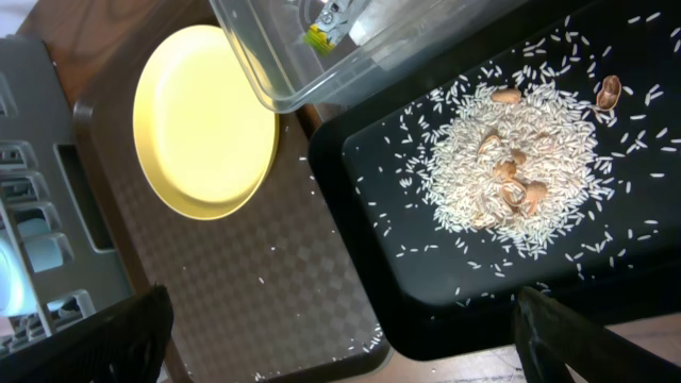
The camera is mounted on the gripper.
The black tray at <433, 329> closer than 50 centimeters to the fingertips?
Yep.
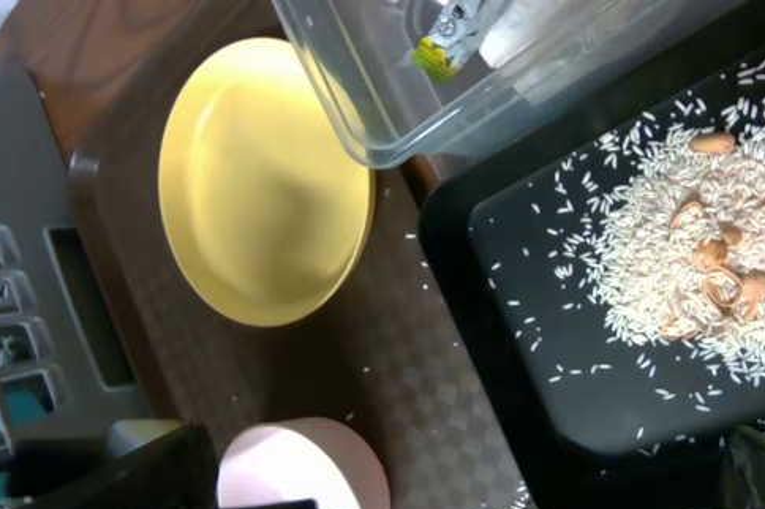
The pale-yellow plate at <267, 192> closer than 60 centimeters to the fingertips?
Yep.
